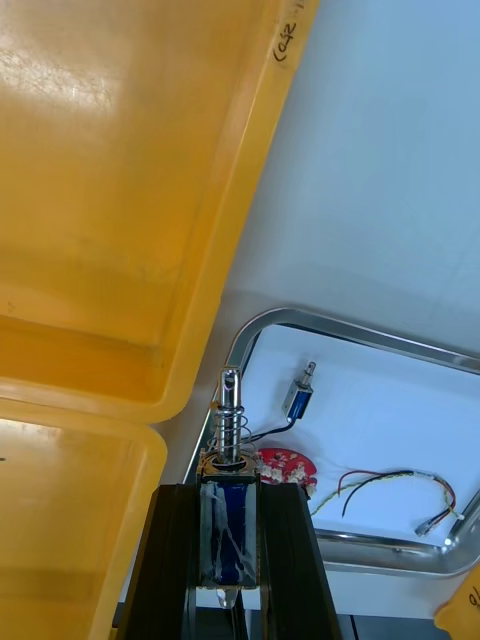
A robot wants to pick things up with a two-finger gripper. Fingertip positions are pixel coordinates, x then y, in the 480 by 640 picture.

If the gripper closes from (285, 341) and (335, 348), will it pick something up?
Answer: No

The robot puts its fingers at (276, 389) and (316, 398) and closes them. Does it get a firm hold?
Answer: Yes

